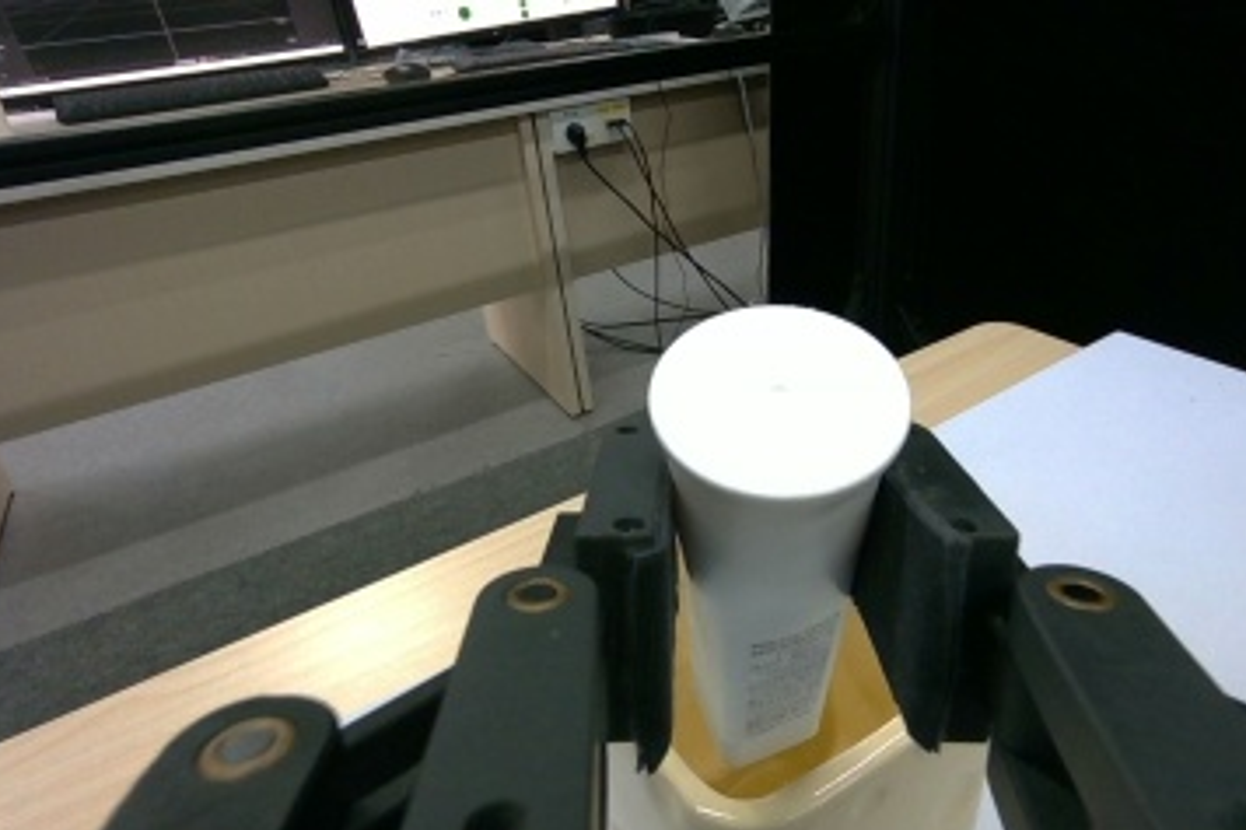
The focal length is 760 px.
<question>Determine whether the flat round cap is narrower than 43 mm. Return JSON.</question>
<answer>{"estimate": true}</answer>
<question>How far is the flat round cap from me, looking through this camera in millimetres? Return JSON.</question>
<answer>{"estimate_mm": 84}</answer>
